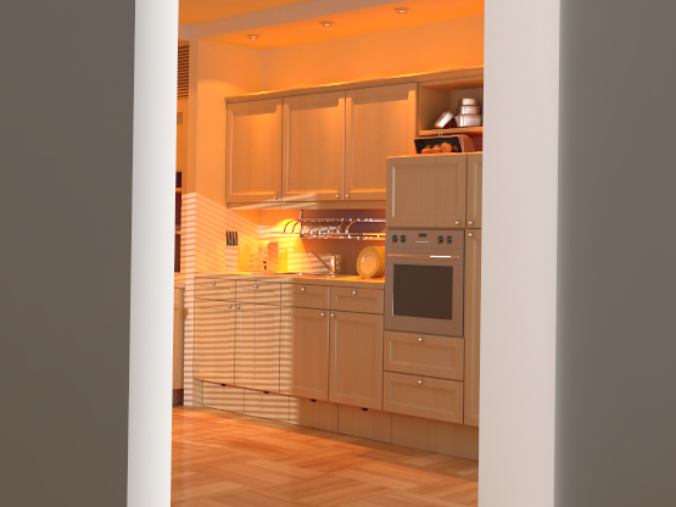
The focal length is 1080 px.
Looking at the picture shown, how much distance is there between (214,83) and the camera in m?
7.71

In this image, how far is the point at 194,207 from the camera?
25.0 feet

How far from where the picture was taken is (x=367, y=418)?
21.6ft

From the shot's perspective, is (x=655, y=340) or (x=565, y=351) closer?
(x=565, y=351)

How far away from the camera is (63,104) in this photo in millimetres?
2195

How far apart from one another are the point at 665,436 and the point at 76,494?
193cm

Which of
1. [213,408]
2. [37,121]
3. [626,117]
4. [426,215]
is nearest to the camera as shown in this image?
[37,121]

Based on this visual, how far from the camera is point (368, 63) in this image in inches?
286

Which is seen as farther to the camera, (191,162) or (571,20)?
(191,162)

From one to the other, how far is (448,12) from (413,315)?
6.14 feet

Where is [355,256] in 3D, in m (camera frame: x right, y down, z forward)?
(0.12, 0.02, 7.35)

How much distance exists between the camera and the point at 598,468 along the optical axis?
3063 millimetres

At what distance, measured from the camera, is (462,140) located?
6.20m

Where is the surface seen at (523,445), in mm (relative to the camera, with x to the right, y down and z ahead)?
(506, 524, 2971)

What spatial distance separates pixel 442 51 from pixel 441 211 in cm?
128

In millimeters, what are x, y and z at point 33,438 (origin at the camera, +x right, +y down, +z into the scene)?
(-638, 386, 2277)

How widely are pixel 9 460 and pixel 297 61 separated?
18.7 feet

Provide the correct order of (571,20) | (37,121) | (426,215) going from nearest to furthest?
(37,121), (571,20), (426,215)

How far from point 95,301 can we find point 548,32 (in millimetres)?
1478

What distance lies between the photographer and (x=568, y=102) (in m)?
2.91

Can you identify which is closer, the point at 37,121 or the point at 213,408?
the point at 37,121

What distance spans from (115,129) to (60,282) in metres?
0.35

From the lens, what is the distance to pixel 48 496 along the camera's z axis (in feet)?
7.34
